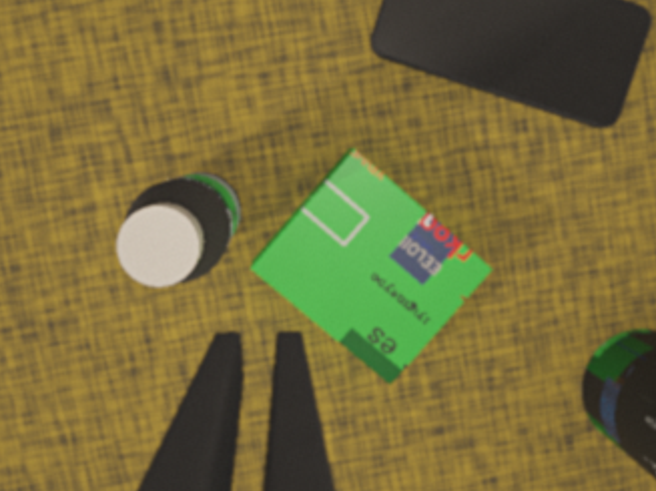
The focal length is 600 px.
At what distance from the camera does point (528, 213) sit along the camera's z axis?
370mm

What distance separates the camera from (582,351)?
38.7cm

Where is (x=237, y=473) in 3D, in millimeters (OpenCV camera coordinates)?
(-56, 140, 380)

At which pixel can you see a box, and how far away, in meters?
[370, 265], 0.340 meters

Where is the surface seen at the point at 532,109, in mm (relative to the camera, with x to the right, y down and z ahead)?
(123, -82, 360)

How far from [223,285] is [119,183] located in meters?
0.086

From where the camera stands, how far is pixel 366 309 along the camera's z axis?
343mm

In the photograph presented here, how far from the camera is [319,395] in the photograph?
0.377 meters

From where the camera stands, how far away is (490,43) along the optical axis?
0.344 m

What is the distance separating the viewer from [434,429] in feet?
1.269

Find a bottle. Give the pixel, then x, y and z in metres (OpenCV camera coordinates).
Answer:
(173, 233), at (-0.057, -0.005, 0.221)

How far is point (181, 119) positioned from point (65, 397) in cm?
18.2

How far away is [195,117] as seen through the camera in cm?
34.4

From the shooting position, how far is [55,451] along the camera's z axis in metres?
0.368

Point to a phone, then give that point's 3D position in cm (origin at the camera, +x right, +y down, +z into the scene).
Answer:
(510,31), at (10.6, -12.5, 34.4)
